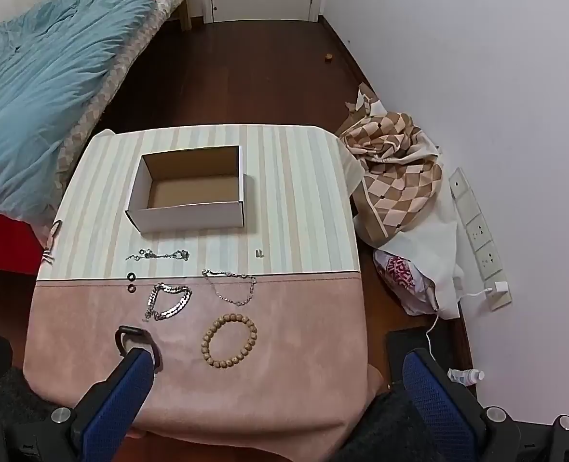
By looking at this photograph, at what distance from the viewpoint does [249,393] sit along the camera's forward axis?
35.2 cm

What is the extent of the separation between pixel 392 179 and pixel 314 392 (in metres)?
0.72

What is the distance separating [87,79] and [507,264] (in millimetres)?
1224

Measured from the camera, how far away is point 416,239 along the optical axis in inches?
32.11

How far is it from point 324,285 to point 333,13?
7.245 feet

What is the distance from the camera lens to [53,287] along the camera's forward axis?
39.7cm

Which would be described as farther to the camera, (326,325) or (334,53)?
(334,53)

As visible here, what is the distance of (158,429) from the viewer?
1.060 ft

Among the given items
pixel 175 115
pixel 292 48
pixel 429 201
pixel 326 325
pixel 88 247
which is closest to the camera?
pixel 326 325

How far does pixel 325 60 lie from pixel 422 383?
197.0 cm

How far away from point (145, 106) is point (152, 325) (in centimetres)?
134.0

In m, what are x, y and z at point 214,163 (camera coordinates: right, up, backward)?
(-0.122, 0.122, -0.508)

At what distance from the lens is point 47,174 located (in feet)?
1.58

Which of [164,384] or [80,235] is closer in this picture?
[164,384]

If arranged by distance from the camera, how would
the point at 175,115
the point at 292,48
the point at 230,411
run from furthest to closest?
the point at 292,48, the point at 175,115, the point at 230,411

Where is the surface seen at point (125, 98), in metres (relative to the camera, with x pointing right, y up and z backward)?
(-0.872, 0.769, -1.376)

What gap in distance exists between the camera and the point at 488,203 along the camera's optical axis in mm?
693

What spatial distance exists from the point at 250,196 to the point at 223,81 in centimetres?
124.9

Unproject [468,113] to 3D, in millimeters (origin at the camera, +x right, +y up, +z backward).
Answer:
(554, 373, -725)

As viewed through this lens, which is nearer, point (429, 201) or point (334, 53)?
point (429, 201)

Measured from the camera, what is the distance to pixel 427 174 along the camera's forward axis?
0.82 m

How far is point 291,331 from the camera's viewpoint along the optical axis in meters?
0.40

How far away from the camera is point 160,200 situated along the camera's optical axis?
0.50 m
